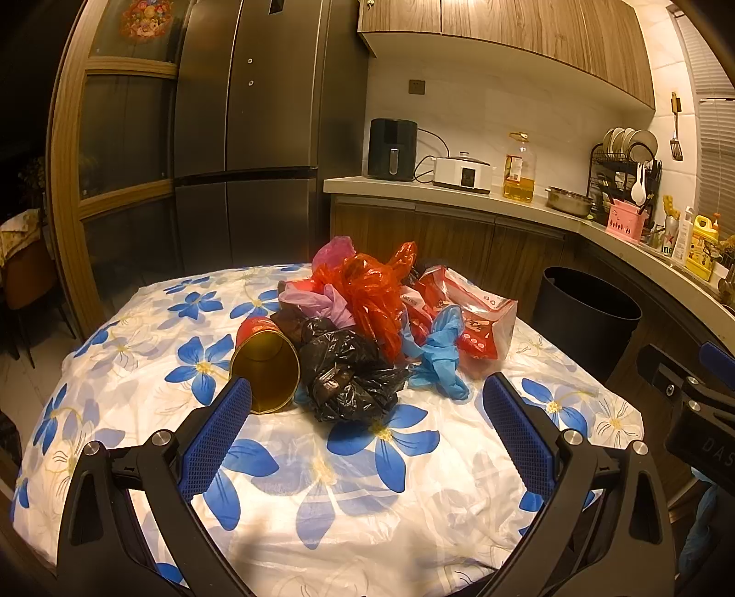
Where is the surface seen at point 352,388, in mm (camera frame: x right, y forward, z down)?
(-11, 229, 73)

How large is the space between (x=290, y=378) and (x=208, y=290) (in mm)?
314

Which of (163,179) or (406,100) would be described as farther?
(406,100)

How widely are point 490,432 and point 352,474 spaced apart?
0.144m

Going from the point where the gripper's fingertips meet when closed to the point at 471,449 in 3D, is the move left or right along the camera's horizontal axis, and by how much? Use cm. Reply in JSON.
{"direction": "right", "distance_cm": 9.8}

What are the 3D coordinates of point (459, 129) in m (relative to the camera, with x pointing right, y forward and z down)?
(0.496, 1.246, -0.907)

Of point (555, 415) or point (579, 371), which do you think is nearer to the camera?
point (555, 415)

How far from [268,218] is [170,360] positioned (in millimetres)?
799

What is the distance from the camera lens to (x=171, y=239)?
1.157 m

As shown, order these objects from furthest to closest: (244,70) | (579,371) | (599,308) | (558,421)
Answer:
1. (244,70)
2. (599,308)
3. (579,371)
4. (558,421)

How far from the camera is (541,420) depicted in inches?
2.84

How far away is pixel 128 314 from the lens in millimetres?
354

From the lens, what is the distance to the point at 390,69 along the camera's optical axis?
3.829ft

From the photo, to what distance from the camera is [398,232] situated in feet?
3.355

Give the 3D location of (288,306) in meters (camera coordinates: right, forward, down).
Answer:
(-0.083, 0.298, 0.006)

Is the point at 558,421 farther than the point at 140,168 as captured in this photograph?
No

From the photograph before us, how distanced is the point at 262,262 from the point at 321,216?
0.289 metres

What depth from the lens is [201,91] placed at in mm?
776

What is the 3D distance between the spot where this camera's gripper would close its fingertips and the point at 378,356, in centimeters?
12.8

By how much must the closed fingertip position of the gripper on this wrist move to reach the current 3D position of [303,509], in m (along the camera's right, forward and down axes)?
(-0.043, 0.026, 0.112)

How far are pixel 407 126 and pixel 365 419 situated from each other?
1.299m

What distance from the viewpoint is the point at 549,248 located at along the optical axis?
904 millimetres

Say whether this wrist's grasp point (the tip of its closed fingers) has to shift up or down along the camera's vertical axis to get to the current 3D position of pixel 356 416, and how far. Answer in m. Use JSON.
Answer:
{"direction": "down", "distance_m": 0.059}

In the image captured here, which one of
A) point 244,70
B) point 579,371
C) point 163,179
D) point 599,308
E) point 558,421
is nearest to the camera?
point 558,421

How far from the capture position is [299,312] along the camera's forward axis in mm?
294

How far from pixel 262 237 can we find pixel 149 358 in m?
0.814

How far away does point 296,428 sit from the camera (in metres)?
0.223
